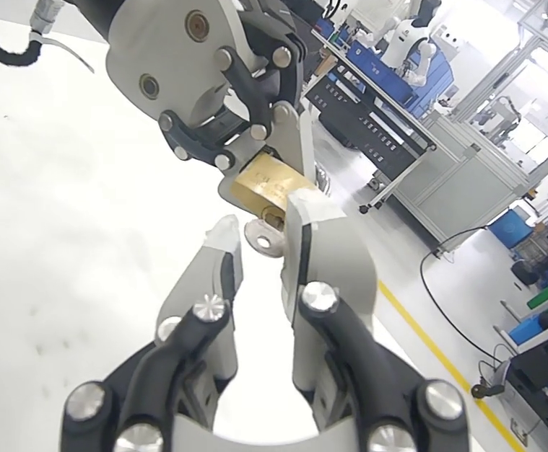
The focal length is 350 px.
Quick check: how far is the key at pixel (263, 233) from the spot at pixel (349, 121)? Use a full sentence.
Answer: The 3D distance between the key at pixel (263, 233) and the spot at pixel (349, 121) comes to 2.81 m.
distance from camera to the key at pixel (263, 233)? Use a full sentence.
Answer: In camera coordinates, the key at pixel (263, 233) has a depth of 0.14 m.
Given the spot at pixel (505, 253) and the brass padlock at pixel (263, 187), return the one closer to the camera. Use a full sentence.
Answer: From the camera's viewpoint, the closer of the spot at pixel (505, 253) and the brass padlock at pixel (263, 187) is the brass padlock at pixel (263, 187).
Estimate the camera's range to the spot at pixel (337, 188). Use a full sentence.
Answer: The z-distance from the camera to the spot at pixel (337, 188) is 2.70 m.
